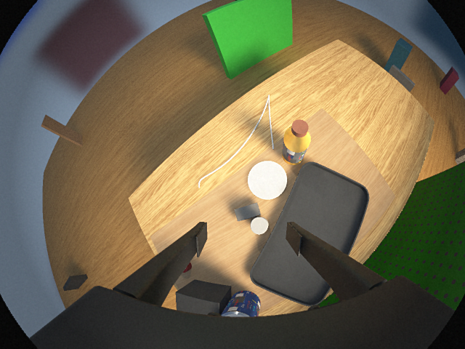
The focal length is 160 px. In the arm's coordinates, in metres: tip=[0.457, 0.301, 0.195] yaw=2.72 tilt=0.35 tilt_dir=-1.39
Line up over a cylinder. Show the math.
Cylinder: pixel (259, 225)
Spot straight below the gripper: (258, 225)
Offset right in the image ~ 0.003 m
Offset up in the image ~ -0.001 m
Image right, in the arm's axes = (cos(yaw), sin(yaw)) = (cos(2.72), sin(2.72)) = (-0.912, 0.409)
Image up, in the arm's axes = (-sin(yaw), cos(yaw)) = (-0.409, -0.912)
Move = offset right * image right + offset up * image up = 0.003 * (-0.912, 0.409) + (-0.001) * (-0.409, -0.912) = (-0.002, 0.002) m
Goal = tip + move = (0.457, 0.301) + (-0.002, 0.002) = (0.455, 0.303) m
Distance to move = sqrt((-0.002)**2 + 0.002**2) = 0.003 m
Lined up before moving (within 0.02 m)? 0.003 < 0.02, so yes
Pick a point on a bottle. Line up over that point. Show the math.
Bottle: pixel (296, 142)
Spot straight below the gripper: (258, 225)
Offset right in the image ~ 0.077 m
Offset up in the image ~ 0.146 m
Image right, in the arm's axes = (cos(yaw), sin(yaw)) = (cos(2.72), sin(2.72)) = (-0.912, 0.409)
Image up, in the arm's axes = (-sin(yaw), cos(yaw)) = (-0.409, -0.912)
Move = offset right * image right + offset up * image up = 0.077 * (-0.912, 0.409) + 0.146 * (-0.409, -0.912) = (-0.130, -0.102) m
Goal = tip + move = (0.457, 0.301) + (-0.130, -0.102) = (0.327, 0.199) m
Distance to move = sqrt((-0.130)**2 + (-0.102)**2) = 0.165 m
Lined up before moving (within 0.02 m)? 0.165 >= 0.02, so no
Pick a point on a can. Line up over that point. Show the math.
Can: pixel (243, 305)
Spot straight below the gripper: (258, 225)
Offset right in the image ~ -0.022 m
Offset up in the image ~ -0.168 m
Image right, in the arm's axes = (cos(yaw), sin(yaw)) = (cos(2.72), sin(2.72)) = (-0.912, 0.409)
Image up, in the arm's axes = (-sin(yaw), cos(yaw)) = (-0.409, -0.912)
Move = offset right * image right + offset up * image up = -0.022 * (-0.912, 0.409) + (-0.168) * (-0.409, -0.912) = (0.089, 0.144) m
Goal = tip + move = (0.457, 0.301) + (0.089, 0.144) = (0.546, 0.445) m
Distance to move = sqrt(0.089**2 + 0.144**2) = 0.169 m
Lined up before moving (within 0.02 m)? 0.169 >= 0.02, so no
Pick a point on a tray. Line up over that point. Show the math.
Tray: pixel (322, 215)
Spot straight below the gripper: (258, 225)
Offset right in the image ~ 0.146 m
Offset up in the image ~ 0.014 m
Image right, in the arm's axes = (cos(yaw), sin(yaw)) = (cos(2.72), sin(2.72)) = (-0.912, 0.409)
Image up, in the arm's axes = (-sin(yaw), cos(yaw)) = (-0.409, -0.912)
Move = offset right * image right + offset up * image up = 0.146 * (-0.912, 0.409) + 0.014 * (-0.409, -0.912) = (-0.139, 0.047) m
Goal = tip + move = (0.457, 0.301) + (-0.139, 0.047) = (0.318, 0.348) m
Distance to move = sqrt((-0.139)**2 + 0.047**2) = 0.147 m
Lined up before moving (within 0.02 m)? 0.147 >= 0.02, so no
